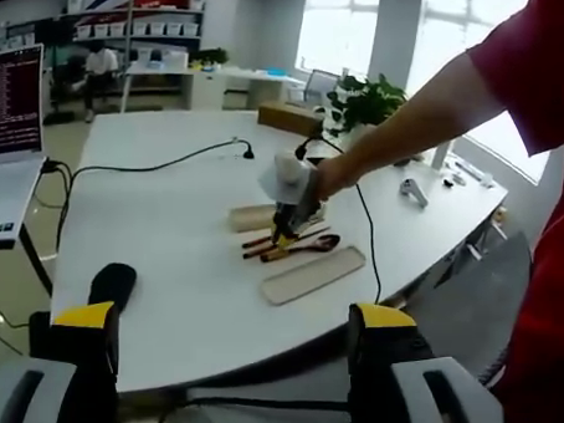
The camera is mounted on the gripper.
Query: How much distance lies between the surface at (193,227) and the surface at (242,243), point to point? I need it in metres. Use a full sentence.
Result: A straight line from the surface at (193,227) to the surface at (242,243) would be 0.107 m long.
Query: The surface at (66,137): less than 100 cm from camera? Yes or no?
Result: No
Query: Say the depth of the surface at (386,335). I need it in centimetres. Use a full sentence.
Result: From the viewpoint of this photo, the surface at (386,335) is 8.9 cm away.
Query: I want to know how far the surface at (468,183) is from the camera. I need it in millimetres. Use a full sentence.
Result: In camera coordinates, the surface at (468,183) has a depth of 1169 mm.
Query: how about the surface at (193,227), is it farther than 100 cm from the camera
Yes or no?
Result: No
